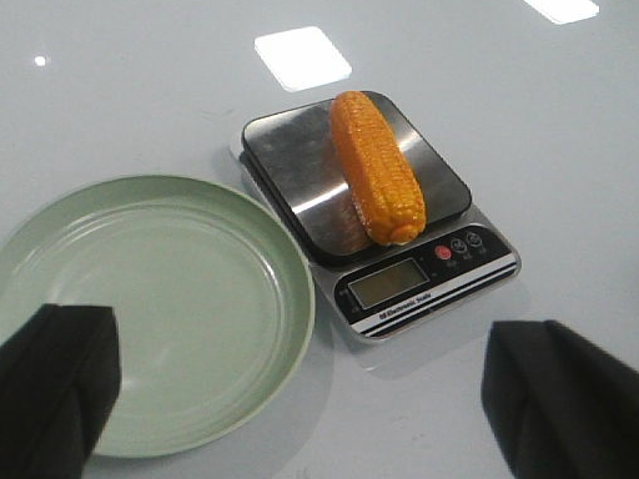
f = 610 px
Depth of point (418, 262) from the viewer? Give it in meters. That's 0.424 meters.
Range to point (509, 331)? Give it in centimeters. 10.2 centimeters, roughly.
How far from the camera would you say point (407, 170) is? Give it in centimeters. Somewhere near 40.2 centimeters.
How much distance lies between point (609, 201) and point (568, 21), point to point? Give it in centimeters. About 28.9 centimeters, straight-line.
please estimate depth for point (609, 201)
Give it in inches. It's about 20.9 inches away.
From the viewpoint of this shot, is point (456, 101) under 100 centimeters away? Yep.
